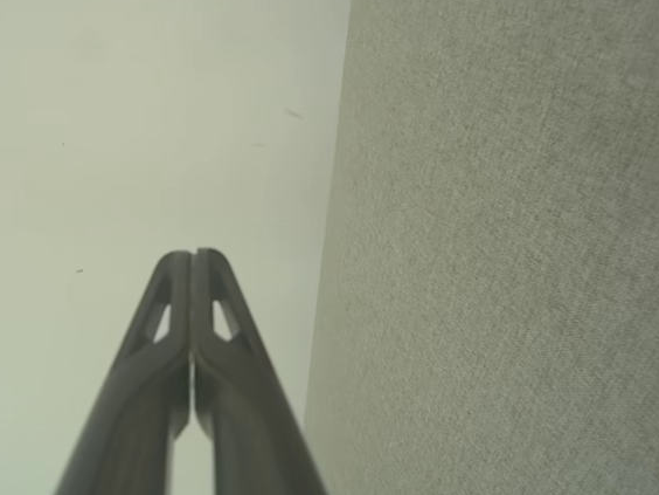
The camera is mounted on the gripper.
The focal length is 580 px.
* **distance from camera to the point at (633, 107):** 17.2 centimeters
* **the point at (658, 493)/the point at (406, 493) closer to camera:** The point at (658, 493)
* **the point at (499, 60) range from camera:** 22.9 centimeters
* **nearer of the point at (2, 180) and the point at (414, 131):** The point at (414, 131)
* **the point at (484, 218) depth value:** 24.0 centimeters
